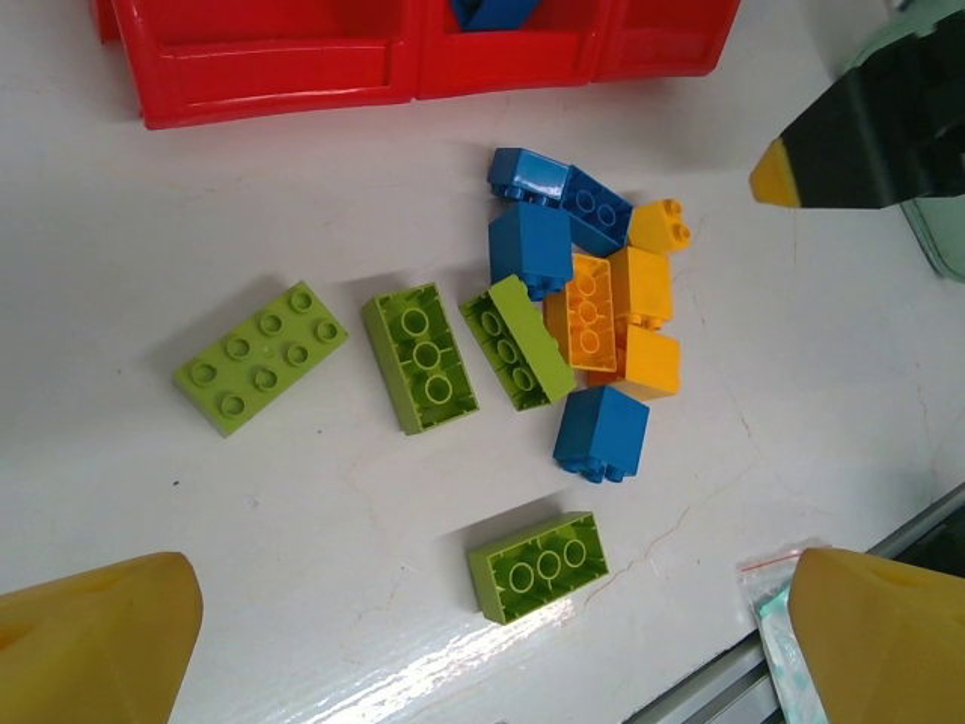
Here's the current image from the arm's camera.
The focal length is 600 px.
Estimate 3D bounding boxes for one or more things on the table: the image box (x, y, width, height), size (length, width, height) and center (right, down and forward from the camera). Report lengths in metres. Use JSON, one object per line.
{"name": "green toy brick", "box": [362, 284, 116, 150], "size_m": [0.063, 0.035, 0.024], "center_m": [-0.031, -0.001, 0.274]}
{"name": "green toy brick", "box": [469, 513, 140, 111], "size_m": [0.067, 0.036, 0.023], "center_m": [0.026, 0.096, 0.285]}
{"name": "green toy brick", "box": [460, 276, 117, 134], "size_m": [0.062, 0.021, 0.032], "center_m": [0.016, -0.007, 0.298]}

